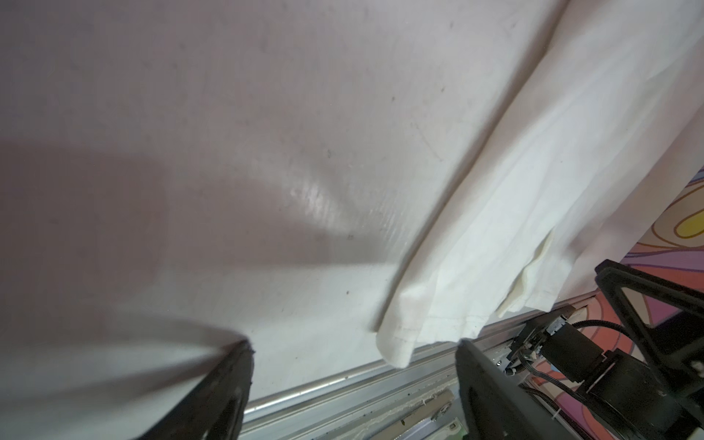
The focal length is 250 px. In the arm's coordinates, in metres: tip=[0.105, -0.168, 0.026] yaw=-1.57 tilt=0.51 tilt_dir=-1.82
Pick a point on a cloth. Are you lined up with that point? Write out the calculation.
Cloth: at (609, 98)
Where the gripper would land: (328, 313)
Offset right in the picture ~ 0.149 m
Offset up in the picture ~ 0.073 m
Picture right, in the arm's axes = (cos(yaw), sin(yaw)) = (cos(-1.57), sin(-1.57)) = (0.001, -1.000)
Picture up, in the arm's axes = (-sin(yaw), cos(yaw)) = (1.000, 0.001)
Move = offset right * picture right + offset up * picture up = 0.149 * (0.001, -1.000) + 0.073 * (1.000, 0.001) = (0.073, -0.149) m
Target = tip + move = (0.105, -0.168) + (0.073, -0.149) = (0.178, -0.317) m
Distance to move = sqrt(0.073**2 + (-0.149)**2) = 0.166 m
Lined up (within 0.02 m)? 0.166 >= 0.02, so no
